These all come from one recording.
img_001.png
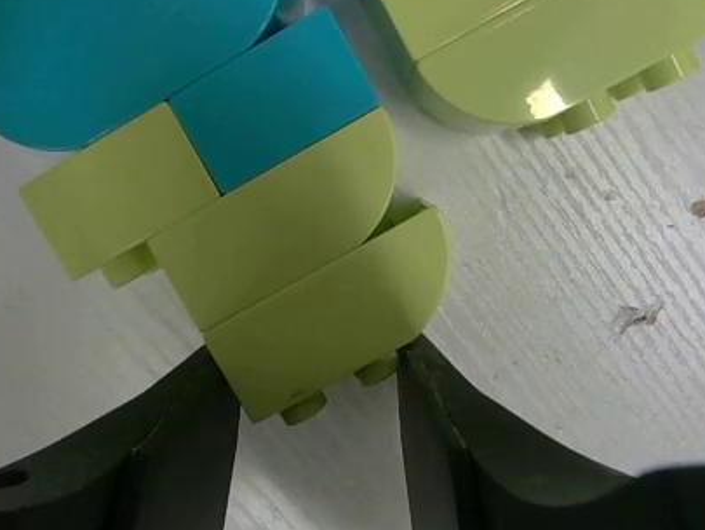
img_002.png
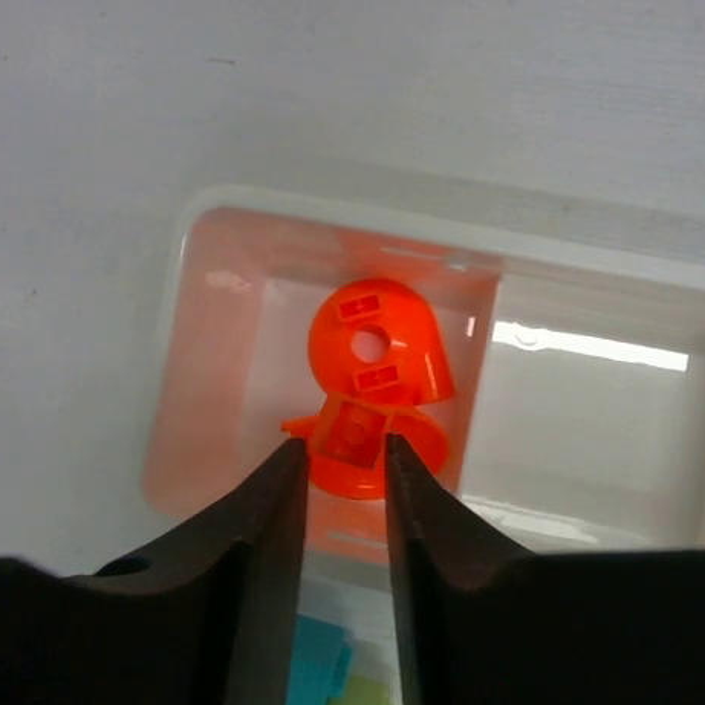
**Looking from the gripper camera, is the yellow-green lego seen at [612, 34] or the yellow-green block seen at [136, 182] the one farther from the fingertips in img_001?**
the yellow-green lego

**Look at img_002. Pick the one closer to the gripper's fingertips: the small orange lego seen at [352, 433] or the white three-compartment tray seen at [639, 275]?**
the small orange lego

